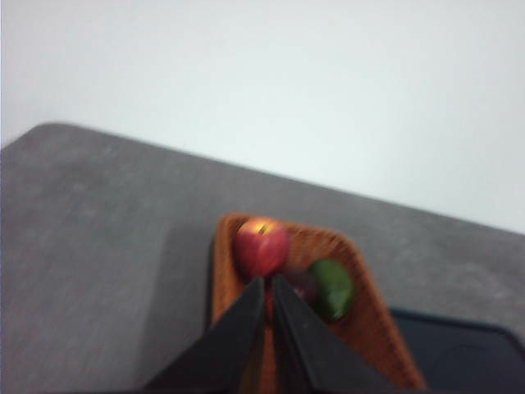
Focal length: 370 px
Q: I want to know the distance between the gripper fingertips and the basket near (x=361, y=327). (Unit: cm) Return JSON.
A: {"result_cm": 33.2}
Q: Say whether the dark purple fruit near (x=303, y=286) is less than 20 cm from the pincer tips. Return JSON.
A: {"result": false}
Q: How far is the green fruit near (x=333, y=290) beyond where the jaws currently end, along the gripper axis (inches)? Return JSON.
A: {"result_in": 10.0}
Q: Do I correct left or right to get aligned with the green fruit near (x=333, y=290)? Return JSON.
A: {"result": "right"}
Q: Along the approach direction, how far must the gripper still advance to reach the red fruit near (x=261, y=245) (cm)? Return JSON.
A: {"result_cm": 27.7}
